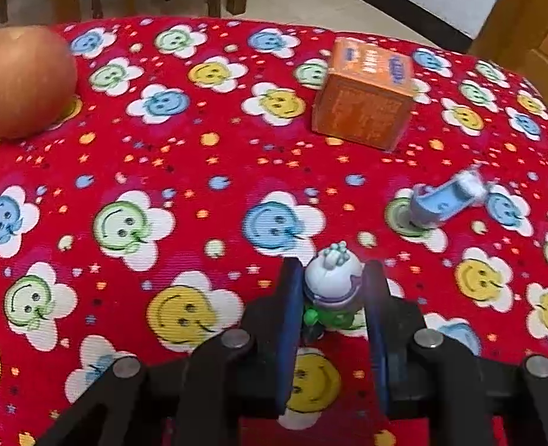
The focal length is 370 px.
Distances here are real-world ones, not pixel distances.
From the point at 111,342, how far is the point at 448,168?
209 mm

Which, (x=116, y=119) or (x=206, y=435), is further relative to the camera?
(x=116, y=119)

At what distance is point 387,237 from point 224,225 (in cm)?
8.0

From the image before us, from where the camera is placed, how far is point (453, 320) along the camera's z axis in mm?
153

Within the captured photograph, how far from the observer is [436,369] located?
0.214 feet

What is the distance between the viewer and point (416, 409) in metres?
0.064

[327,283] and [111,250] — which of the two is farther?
[111,250]

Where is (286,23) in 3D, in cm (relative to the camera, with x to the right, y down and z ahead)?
(2.6, -80.1, 132.4)

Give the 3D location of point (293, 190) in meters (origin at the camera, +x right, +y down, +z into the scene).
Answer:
(0.010, -0.017, 0.185)

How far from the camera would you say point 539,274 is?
17.0 centimetres

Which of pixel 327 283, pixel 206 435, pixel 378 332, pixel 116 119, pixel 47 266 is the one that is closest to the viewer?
pixel 206 435

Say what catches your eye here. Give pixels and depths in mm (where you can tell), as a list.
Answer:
- red smiley tablecloth [117,169]: 178 mm
- apple [20,83]
- orange carton [364,101]: 182 mm

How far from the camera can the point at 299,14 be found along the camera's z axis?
1.376 metres

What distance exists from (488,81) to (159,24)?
0.300 metres

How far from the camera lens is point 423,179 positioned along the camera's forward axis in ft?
0.655

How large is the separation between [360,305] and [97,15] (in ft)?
4.992

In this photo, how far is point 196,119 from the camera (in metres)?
0.204

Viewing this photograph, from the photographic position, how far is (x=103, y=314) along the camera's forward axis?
140 mm
